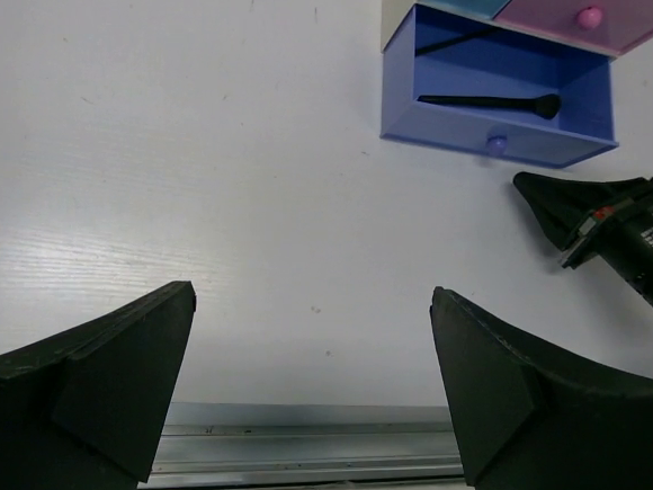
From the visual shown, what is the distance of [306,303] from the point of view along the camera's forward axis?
39.8 centimetres

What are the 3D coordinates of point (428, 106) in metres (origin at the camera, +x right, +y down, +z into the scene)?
(0.086, -0.117, 0.374)

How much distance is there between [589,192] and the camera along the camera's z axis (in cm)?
41.9

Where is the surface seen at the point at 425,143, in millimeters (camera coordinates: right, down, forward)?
(101, -104, 452)

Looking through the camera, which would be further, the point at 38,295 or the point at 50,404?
the point at 38,295

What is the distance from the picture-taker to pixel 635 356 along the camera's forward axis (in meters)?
0.486

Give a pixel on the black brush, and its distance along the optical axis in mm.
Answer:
[491,105], 475 mm

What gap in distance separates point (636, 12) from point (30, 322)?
56.2 cm

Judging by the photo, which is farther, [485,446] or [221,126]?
[221,126]

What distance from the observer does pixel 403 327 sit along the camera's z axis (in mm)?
419

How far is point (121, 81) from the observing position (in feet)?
1.258

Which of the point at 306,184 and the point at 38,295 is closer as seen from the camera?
the point at 38,295

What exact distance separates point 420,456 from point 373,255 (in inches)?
7.68

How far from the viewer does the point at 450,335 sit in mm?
126

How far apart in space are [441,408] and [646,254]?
0.740 feet

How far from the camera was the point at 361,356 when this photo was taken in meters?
0.404

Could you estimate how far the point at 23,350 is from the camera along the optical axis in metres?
0.087

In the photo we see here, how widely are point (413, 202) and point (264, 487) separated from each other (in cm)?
29.3

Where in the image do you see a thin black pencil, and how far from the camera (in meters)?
(452, 43), 0.477 meters
